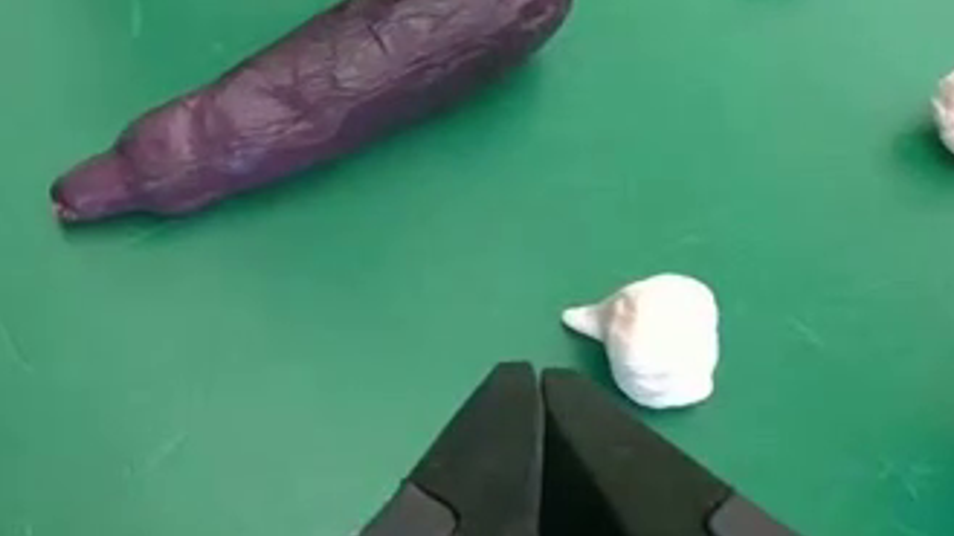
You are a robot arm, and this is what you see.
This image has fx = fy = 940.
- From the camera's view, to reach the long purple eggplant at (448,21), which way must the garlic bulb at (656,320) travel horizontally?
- left
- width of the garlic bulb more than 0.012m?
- yes
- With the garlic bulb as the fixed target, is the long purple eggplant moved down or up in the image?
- down
